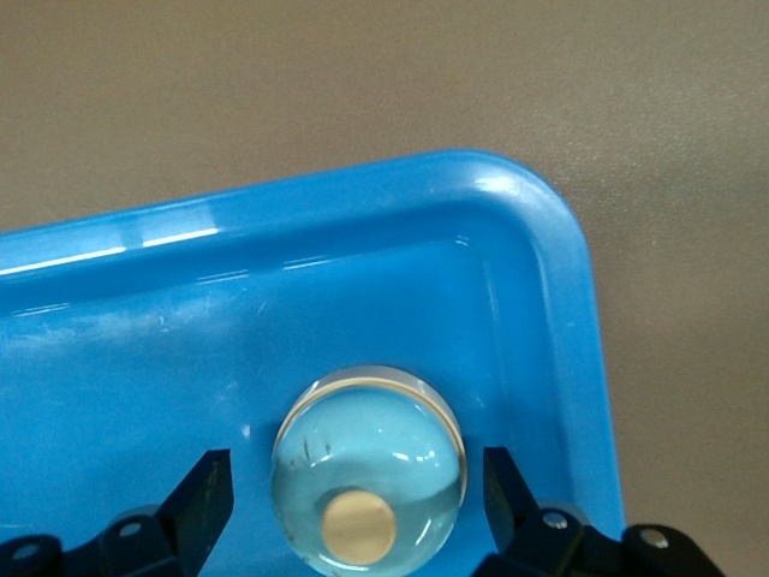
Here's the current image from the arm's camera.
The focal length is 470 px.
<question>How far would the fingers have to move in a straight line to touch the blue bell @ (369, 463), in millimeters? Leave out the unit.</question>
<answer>36</answer>
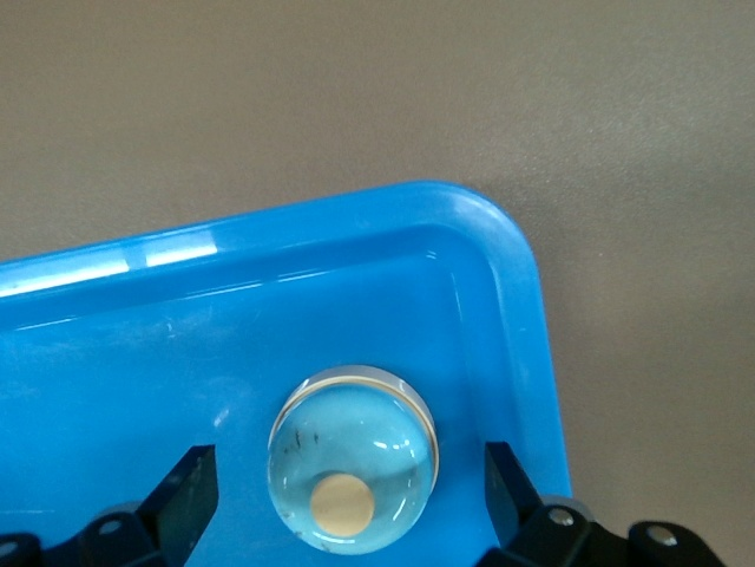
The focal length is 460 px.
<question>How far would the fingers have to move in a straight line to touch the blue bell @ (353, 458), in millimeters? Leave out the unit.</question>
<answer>15</answer>
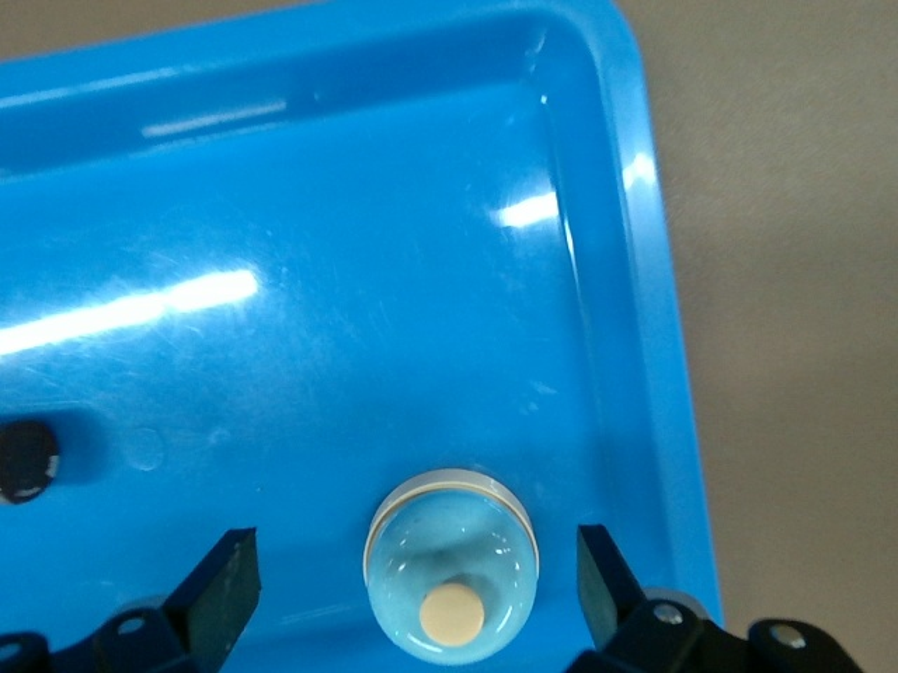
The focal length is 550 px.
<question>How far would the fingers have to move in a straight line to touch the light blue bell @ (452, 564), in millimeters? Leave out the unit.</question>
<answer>21</answer>
